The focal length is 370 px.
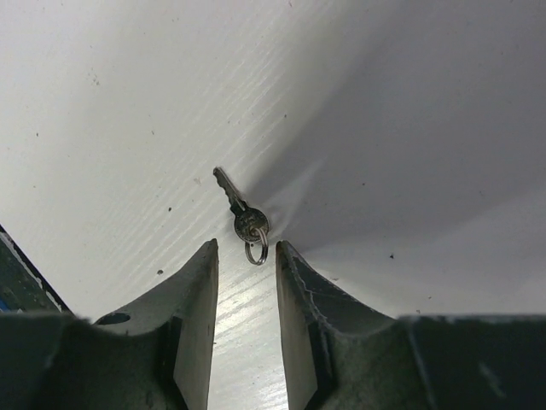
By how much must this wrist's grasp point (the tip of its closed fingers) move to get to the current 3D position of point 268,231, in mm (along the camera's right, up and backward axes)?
(9, 7, -4)

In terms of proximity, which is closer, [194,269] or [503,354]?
[503,354]

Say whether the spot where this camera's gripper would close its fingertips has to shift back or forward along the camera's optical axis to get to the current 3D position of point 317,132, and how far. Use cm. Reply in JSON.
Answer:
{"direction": "back", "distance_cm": 1.8}

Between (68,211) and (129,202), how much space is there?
1.89 inches

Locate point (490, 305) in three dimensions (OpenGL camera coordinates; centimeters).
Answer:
(7.4, -3.4, -12.9)

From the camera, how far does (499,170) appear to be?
114 mm

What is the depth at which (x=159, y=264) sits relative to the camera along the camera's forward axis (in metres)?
0.186

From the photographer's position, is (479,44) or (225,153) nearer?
(479,44)

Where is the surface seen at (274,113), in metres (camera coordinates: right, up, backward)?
(0.000, 0.033, -0.134)

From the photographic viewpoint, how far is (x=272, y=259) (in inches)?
6.20

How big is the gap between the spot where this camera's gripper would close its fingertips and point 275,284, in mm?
24

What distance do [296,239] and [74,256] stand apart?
14.4 cm

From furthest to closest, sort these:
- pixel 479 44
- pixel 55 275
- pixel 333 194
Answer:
pixel 55 275
pixel 333 194
pixel 479 44

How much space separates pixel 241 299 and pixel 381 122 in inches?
3.94

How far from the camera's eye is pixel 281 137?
13.7 cm

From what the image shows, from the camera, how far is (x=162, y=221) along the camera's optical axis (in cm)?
17.5

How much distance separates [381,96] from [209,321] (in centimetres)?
8.9

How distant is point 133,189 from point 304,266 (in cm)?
10.2

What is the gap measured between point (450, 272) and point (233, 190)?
3.39 inches

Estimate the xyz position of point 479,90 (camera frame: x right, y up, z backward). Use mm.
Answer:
(59, 33, -109)

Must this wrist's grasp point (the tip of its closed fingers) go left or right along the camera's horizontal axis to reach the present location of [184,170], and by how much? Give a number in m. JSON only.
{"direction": "left", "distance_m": 0.028}

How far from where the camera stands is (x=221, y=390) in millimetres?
202

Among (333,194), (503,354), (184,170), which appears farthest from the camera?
(184,170)

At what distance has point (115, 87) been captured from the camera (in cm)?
15.7

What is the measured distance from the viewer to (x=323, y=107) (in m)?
0.127

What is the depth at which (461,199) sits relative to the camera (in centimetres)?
12.1

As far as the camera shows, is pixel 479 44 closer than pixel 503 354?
No
